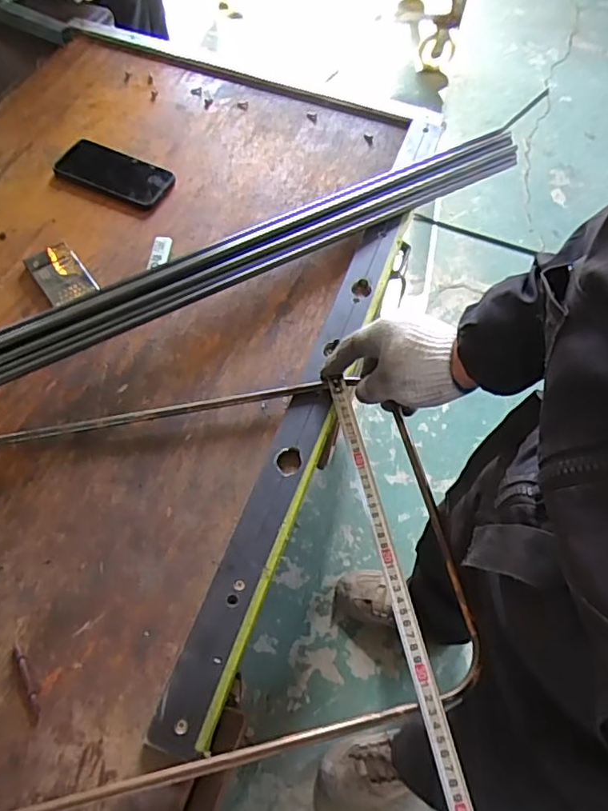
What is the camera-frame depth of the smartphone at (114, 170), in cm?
80.4
